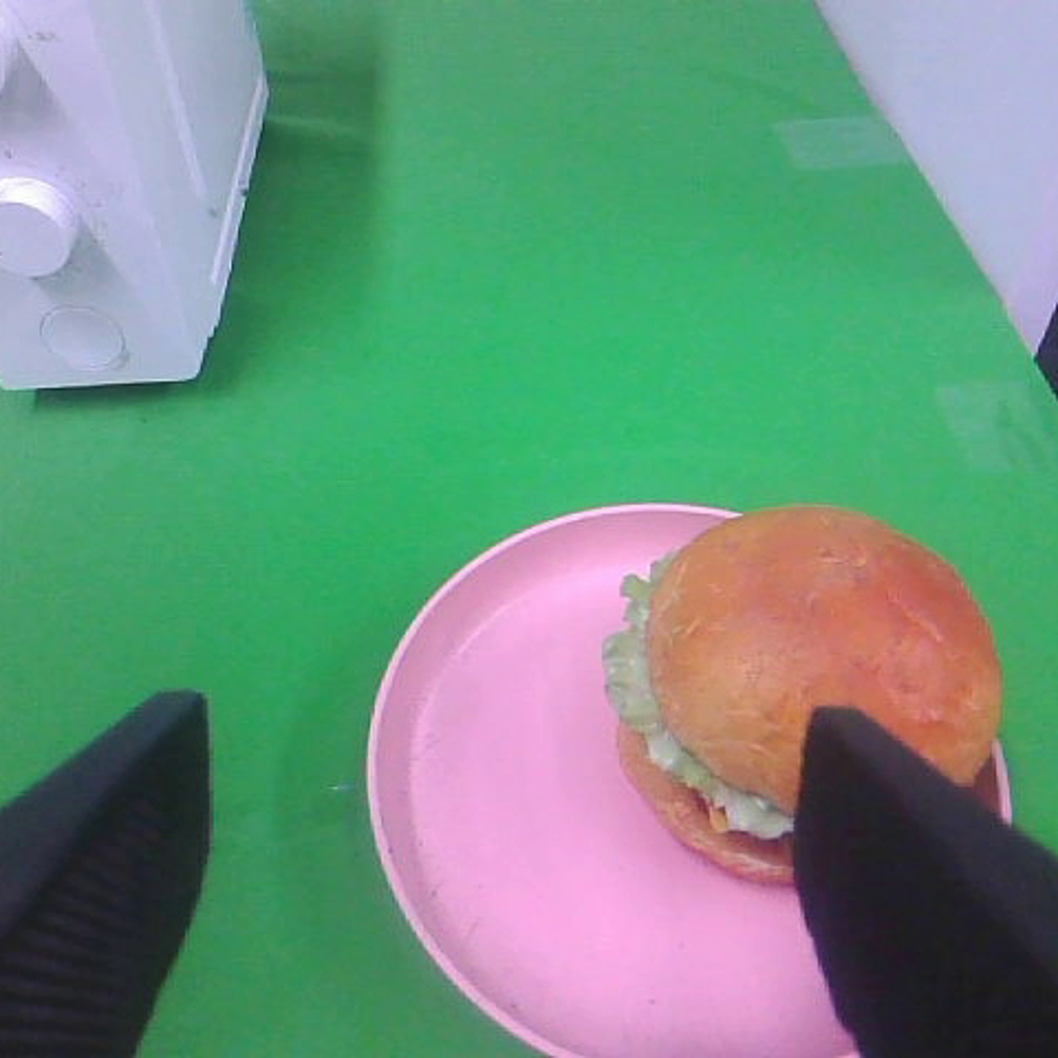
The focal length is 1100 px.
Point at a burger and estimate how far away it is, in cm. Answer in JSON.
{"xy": [807, 673], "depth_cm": 31.0}
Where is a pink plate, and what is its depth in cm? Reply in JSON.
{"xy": [514, 860], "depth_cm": 37.0}
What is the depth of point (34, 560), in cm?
46.7
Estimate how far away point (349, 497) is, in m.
0.485
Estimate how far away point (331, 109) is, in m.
0.709
